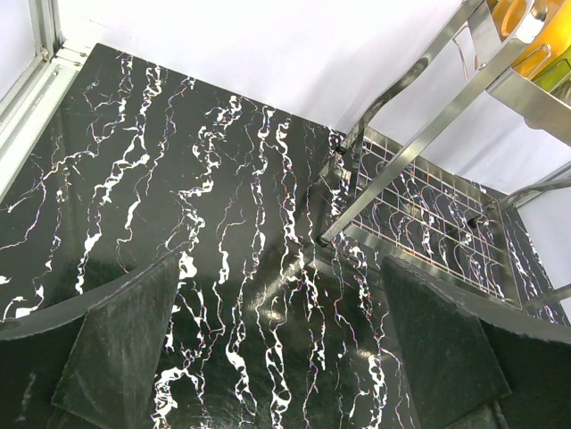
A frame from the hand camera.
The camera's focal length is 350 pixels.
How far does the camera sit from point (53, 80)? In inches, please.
Point (53, 80) sits about 22.4 in away.

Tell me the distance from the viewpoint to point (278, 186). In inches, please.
About 25.2 in.

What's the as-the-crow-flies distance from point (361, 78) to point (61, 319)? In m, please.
It comes to 0.726 m.

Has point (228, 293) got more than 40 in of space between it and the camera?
No

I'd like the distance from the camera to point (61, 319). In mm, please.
I'd say 77 mm.

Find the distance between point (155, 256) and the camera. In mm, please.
Point (155, 256) sits about 473 mm away.

